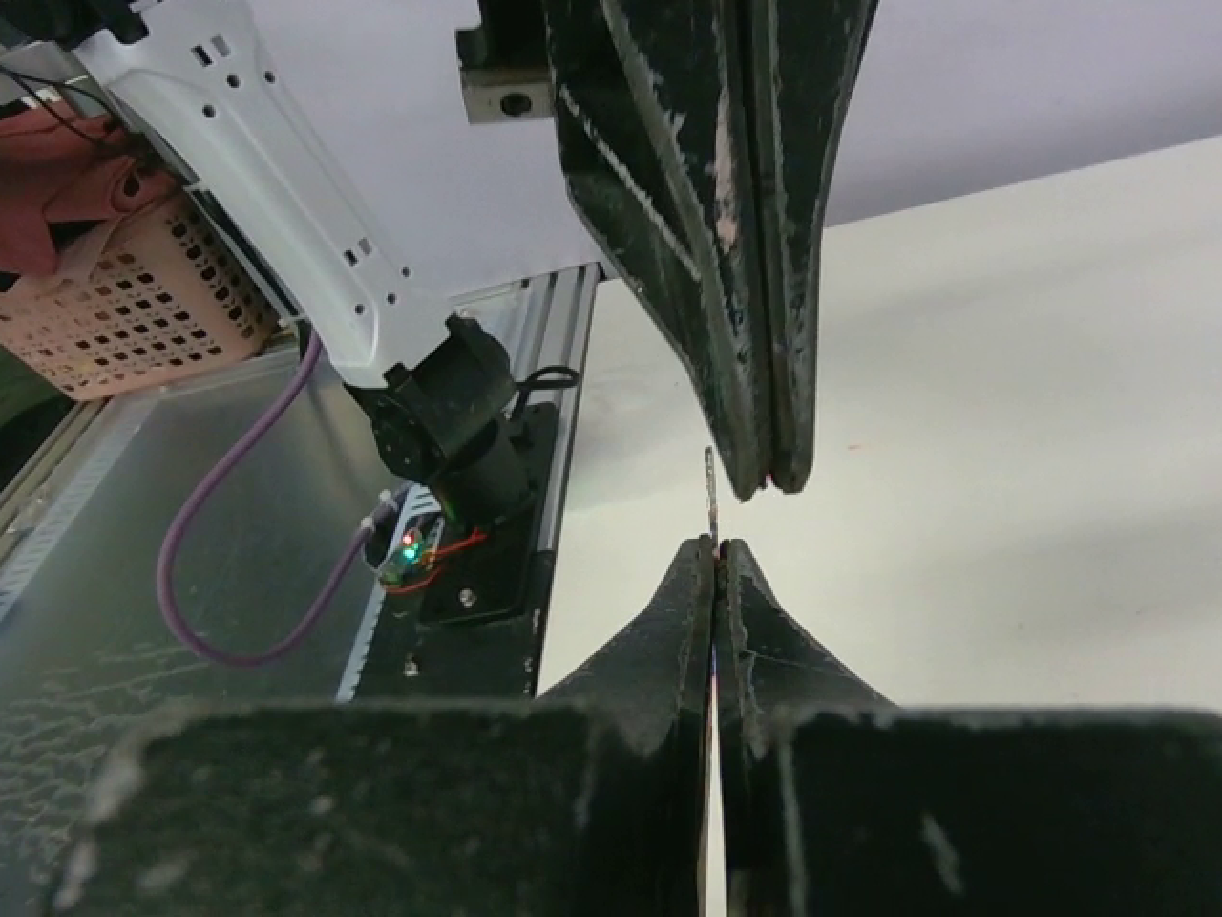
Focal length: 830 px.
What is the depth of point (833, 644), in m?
0.45
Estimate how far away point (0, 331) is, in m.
0.79
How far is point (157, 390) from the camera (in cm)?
84.4
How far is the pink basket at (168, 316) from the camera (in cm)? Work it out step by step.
Real size ≈ 24.1 cm
Edge pixels: (20, 358), (239, 264)
Apparent size = √((239 - 20)² + (358 - 264)²) = 238 px
Depth = focal length × real size / apparent size = 830 × 24.1 / 238 = 84.0 cm
